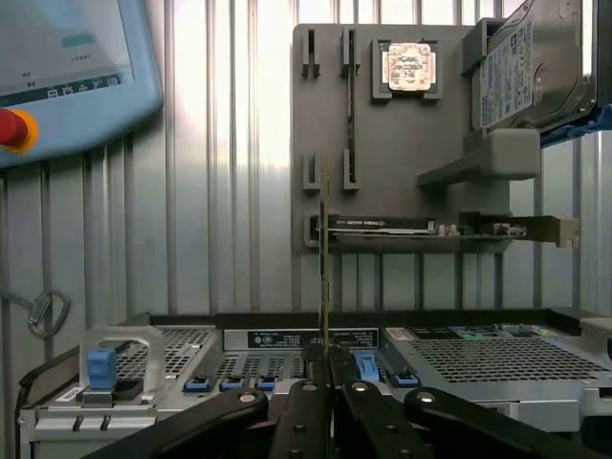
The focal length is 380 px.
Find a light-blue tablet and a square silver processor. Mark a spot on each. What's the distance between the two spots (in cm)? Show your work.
Light-blue tablet: at (79, 78), depth ≈ 31.9 cm
Square silver processor: at (411, 64), depth ≈ 34.0 cm
Offset in the image plane ≈ 29.1 cm
Depth offset = 34.0 - 31.9 = 2.1 cm
Total distance = √(offset in the image plane² + depth offset²) = √(29.1² + 2.1²) = 29.2 cm
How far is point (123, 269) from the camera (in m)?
0.36
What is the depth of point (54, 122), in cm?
31.4
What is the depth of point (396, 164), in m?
0.35
